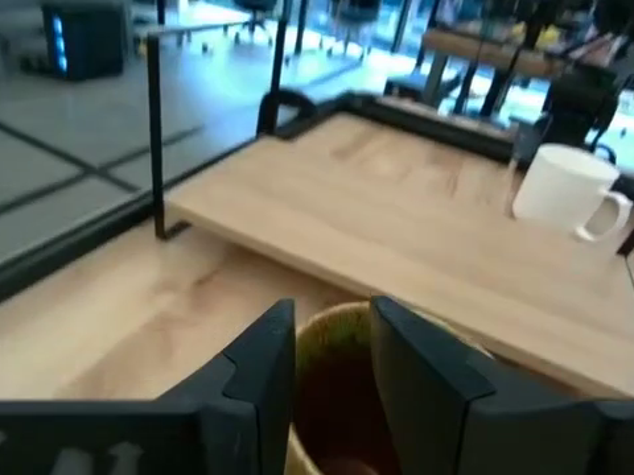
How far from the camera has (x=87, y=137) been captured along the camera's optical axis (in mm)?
2354

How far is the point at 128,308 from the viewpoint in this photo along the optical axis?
1.043 ft

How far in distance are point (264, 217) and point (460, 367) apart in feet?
1.044

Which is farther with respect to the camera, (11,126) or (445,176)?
(11,126)

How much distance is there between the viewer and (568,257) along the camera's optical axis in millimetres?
411

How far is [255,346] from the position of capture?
0.250ft

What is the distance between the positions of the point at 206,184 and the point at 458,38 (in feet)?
6.013

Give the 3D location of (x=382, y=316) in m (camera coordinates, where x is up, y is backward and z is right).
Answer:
(-0.017, -0.094, 0.014)

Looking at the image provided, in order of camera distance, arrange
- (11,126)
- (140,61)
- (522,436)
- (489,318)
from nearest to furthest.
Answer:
(522,436)
(489,318)
(11,126)
(140,61)

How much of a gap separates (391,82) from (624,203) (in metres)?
2.360

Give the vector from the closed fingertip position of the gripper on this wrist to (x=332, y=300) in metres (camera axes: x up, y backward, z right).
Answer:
(-0.034, -0.259, 0.009)

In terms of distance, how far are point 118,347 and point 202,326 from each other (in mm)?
61

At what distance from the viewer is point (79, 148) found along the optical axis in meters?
2.234

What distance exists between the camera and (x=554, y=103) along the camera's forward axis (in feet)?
2.135

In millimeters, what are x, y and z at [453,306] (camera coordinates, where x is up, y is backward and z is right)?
(-51, -320, 100)

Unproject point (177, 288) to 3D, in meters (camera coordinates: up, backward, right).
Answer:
(-0.042, -0.346, -0.115)

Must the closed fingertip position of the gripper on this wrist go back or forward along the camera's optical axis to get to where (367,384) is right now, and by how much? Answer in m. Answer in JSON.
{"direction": "forward", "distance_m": 0.101}

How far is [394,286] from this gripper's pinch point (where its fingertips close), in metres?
0.226

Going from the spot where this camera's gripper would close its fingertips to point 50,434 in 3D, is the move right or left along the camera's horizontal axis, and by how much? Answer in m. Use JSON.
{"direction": "left", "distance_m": 0.026}

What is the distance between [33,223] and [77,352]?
1711 millimetres

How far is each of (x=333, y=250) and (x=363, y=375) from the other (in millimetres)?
159

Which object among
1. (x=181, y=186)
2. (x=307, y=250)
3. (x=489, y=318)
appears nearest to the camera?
(x=489, y=318)

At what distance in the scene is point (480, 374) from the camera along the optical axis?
67mm

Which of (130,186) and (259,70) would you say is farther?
(259,70)

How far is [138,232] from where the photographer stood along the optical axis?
39.5 centimetres

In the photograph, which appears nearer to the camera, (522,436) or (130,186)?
(522,436)

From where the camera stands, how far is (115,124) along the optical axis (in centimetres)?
256.6
